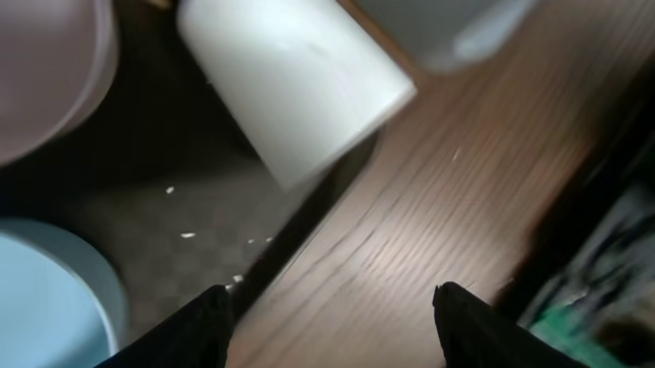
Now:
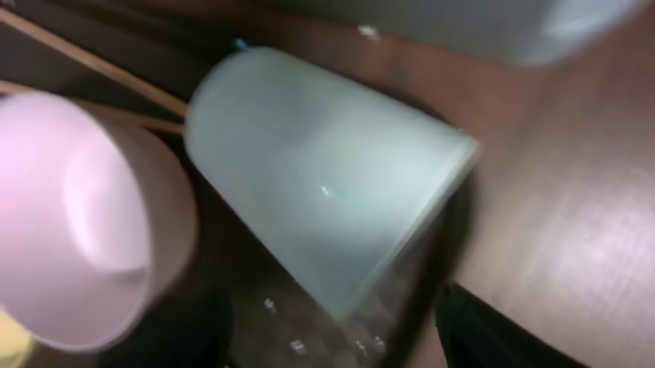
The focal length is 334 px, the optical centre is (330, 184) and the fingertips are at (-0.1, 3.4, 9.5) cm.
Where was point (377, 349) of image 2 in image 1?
[263, 244]
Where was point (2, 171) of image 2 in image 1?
out of view
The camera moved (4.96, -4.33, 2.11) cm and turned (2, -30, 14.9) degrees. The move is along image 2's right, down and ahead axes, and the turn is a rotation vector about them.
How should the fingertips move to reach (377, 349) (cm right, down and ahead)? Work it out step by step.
In image 1: (263, 244)
Lens distortion: small
Corrected for the turn = (263, 244) rotated by (-2, 30, -14.9) degrees = (462, 252)
Parallax in y = 252 − 349 = -97 px
Pixels from centre = 252 − 184 = 68 px
Depth = (focal length × move down − pixels from centre × move ahead) / parallax = (334 × (-4.33) − 68 × 2.11) / (-97) = (-1446.22 − 143.48) / (-97) = -1589.7 / (-97) = 16.4 cm
Right of the camera = (x − centre x) × depth / focal length = (377 − 330) × 16.4 / 334 = 2.3 cm
Down from the camera = (y − centre y) × depth / focal length = (349 − 184) × 16.4 / 334 = 8.1 cm
From the fingertips = (right, down, depth) − fingertips = (2.3, 8.1, 16.4) − (-0.1, 3.4, 9.5) = (2.4, 4.7, 6.9) cm
Would the fingertips close on that exact spot? no
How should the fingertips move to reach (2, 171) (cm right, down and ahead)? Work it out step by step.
In image 1: out of view, so can't triangulate
Estimated depth ≈ 16.5 cm
Right of the camera ≈ -16.4 cm
Down from the camera ≈ -0.7 cm
From the fingertips = (right, down, depth) − fingertips = (-16.4, -0.7, 16.5) − (-0.1, 3.4, 9.5) = (-16.3, -4.1, 7.0) cm
Would the fingertips close on that exact spot? no
